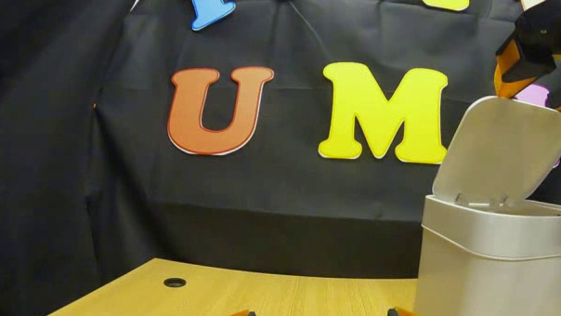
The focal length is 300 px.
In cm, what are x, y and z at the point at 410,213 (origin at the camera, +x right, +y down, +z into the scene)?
(31.0, 14.7, 65.3)

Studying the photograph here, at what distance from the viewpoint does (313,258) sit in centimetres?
67.9

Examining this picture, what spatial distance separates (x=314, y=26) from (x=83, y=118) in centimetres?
71.9

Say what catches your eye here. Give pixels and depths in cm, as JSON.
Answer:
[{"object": "white desktop bin", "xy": [502, 287], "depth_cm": 17.7}]

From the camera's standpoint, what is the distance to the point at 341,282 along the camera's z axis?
1.978 ft

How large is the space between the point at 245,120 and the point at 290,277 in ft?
1.49

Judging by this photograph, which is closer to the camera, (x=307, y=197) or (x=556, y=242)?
(x=556, y=242)

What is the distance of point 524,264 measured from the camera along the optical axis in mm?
170

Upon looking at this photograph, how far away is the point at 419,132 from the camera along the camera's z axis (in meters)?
0.68

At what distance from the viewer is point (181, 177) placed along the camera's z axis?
0.75 meters

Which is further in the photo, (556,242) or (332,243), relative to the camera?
(332,243)

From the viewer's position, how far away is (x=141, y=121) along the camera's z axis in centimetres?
77.4

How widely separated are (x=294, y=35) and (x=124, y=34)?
55.7 cm

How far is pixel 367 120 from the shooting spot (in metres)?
0.71

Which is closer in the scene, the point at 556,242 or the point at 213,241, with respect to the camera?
the point at 556,242

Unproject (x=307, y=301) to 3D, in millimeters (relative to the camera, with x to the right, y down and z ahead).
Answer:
(45, 307, 501)

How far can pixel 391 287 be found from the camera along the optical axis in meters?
0.56

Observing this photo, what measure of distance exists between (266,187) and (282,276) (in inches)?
9.72
